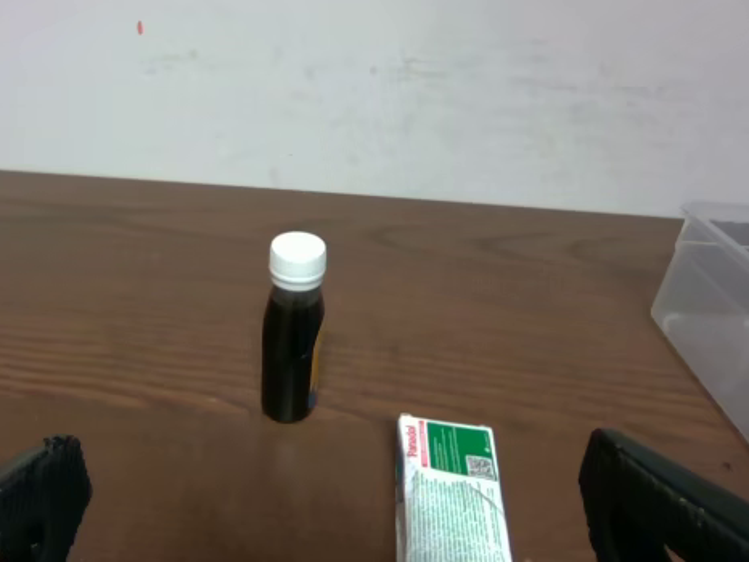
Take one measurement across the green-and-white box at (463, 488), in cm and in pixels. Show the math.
Real size ≈ 5.0 cm
Endpoints: (397, 488), (500, 488)
Size in the image = 500 − 397 = 103 px
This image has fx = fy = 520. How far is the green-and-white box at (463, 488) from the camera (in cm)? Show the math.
Depth = focal length × real size ÷ size in the image = 520 × 5.0 ÷ 103 = 25.2 cm
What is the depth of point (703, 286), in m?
0.378
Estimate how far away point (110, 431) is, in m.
0.306
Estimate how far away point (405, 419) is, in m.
0.286
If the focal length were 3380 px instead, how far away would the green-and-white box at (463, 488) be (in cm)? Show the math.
Depth = focal length × real size ÷ size in the image = 3380 × 5.0 ÷ 103 = 164.1 cm
